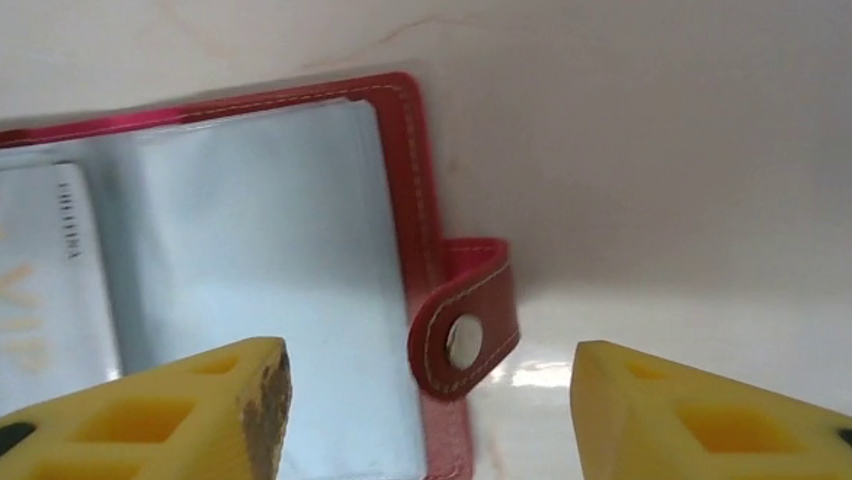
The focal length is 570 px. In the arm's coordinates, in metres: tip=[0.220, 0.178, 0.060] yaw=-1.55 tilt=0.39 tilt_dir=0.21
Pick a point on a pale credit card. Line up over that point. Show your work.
Pale credit card: at (37, 322)
Where the gripper would land: (434, 351)
Gap right in the image ≈ -0.108 m
Gap up in the image ≈ -0.014 m (as if seen from straight overhead; perspective puts the point's pixel above the landing spot)
Image right, in the arm's axes = (cos(yaw), sin(yaw)) = (cos(-1.55), sin(-1.55)) = (0.021, -1.000)
Image up, in the arm's axes = (-sin(yaw), cos(yaw)) = (1.000, 0.021)
Move = gap right · image right + gap up · image up = -0.108 · (0.021, -1.000) + (-0.014) · (1.000, 0.021) = (-0.016, 0.108) m
Goal = tip + move = (0.220, 0.178) + (-0.016, 0.108) = (0.204, 0.286) m
Distance to move = √((-0.016)² + 0.108²) = 0.109 m
Already lined up (within 0.02 m)? 0.109 ≥ 0.02, so no
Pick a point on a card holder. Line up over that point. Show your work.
Card holder: at (275, 213)
Where the gripper would land: (434, 351)
Gap right in the image ≈ -0.043 m
Gap up in the image ≈ 0.017 m
Image right, in the arm's axes = (cos(yaw), sin(yaw)) = (cos(-1.55), sin(-1.55)) = (0.021, -1.000)
Image up, in the arm's axes = (-sin(yaw), cos(yaw)) = (1.000, 0.021)
Move = gap right · image right + gap up · image up = -0.043 · (0.021, -1.000) + 0.017 · (1.000, 0.021) = (0.016, 0.043) m
Goal = tip + move = (0.220, 0.178) + (0.016, 0.043) = (0.236, 0.221) m
Distance to move = √(0.016² + 0.043²) = 0.046 m
Already lined up (within 0.02 m)? 0.046 ≥ 0.02, so no
